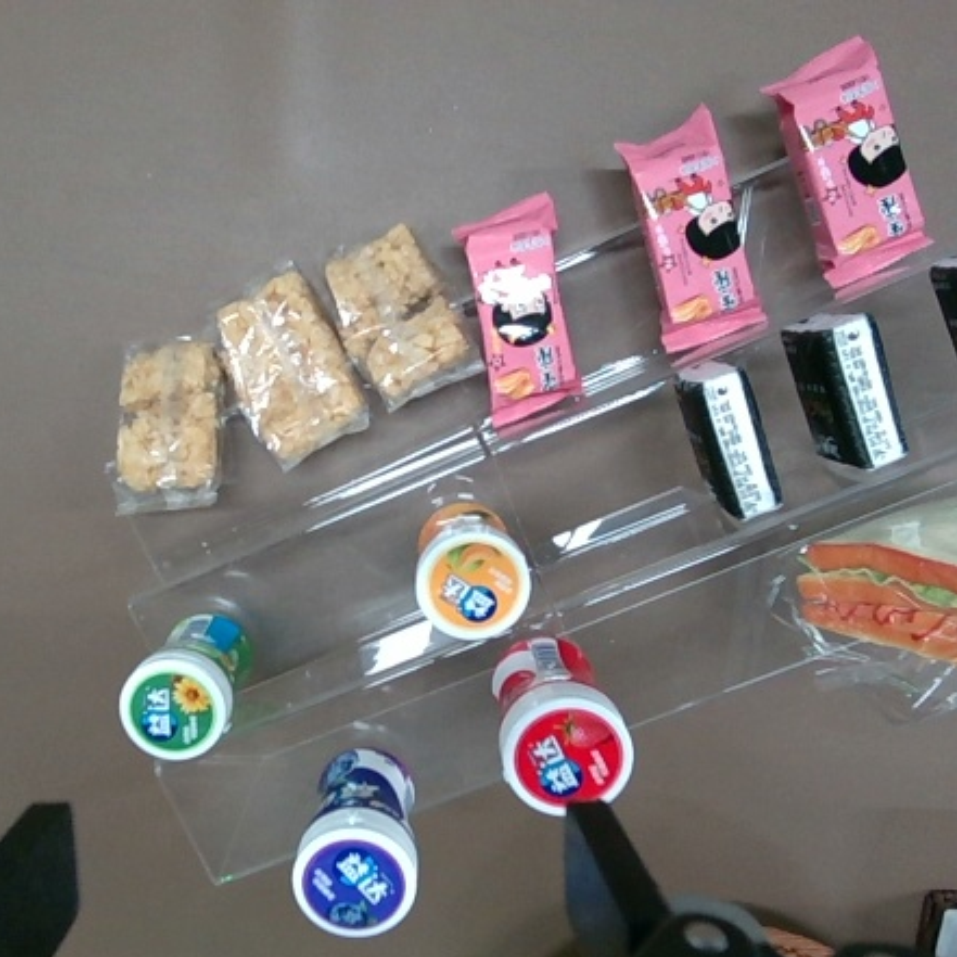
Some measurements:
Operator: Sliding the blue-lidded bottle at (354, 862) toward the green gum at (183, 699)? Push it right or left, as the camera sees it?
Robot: left
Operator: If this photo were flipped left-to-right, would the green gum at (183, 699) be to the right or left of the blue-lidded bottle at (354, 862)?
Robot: right
